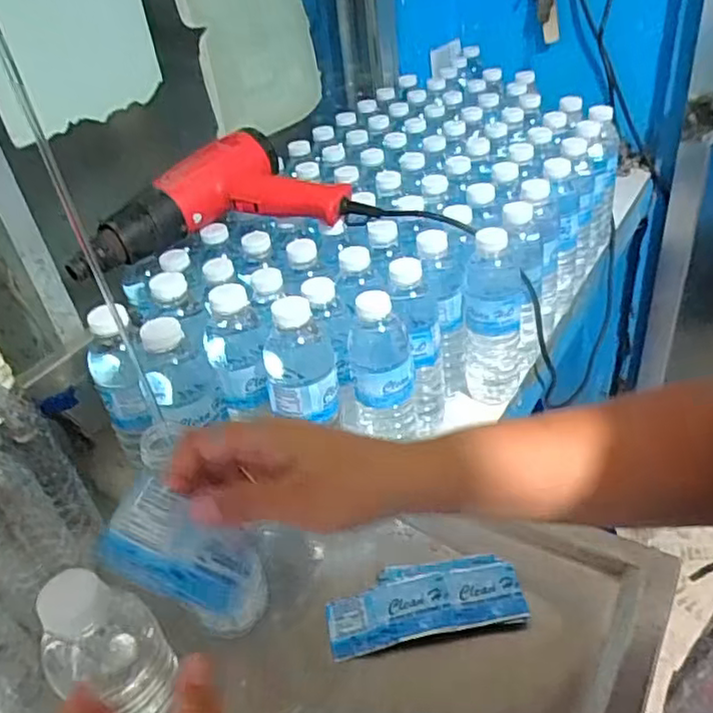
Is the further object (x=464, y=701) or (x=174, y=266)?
(x=174, y=266)

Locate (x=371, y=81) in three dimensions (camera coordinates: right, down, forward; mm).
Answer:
(28, -524, 1218)

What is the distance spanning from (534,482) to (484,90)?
0.84m

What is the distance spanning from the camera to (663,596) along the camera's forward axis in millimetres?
497

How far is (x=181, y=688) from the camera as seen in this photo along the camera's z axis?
11.10 inches

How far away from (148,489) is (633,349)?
4.495 ft

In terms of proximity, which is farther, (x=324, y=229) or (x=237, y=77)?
(x=237, y=77)

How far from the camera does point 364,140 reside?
916mm

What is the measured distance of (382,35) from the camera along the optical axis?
1132 mm

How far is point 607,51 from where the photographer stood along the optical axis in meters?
1.04

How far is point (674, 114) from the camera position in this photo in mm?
1147

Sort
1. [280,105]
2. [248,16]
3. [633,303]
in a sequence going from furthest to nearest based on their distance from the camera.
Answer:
[633,303] → [280,105] → [248,16]

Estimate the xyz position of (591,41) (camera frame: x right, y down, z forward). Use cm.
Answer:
(43.3, -58.0, 117.7)

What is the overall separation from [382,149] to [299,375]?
0.41m

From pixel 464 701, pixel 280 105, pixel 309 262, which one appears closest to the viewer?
pixel 464 701

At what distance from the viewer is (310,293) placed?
0.60 meters

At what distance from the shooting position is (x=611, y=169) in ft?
2.96

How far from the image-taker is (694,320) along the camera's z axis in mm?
2214

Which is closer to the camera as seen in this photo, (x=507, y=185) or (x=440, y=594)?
(x=440, y=594)

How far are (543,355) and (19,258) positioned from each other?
0.60 m

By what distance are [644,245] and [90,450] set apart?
109.1 cm

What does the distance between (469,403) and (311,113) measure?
52.0 centimetres

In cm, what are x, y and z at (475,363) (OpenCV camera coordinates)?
(13.5, 0.7, 72.8)
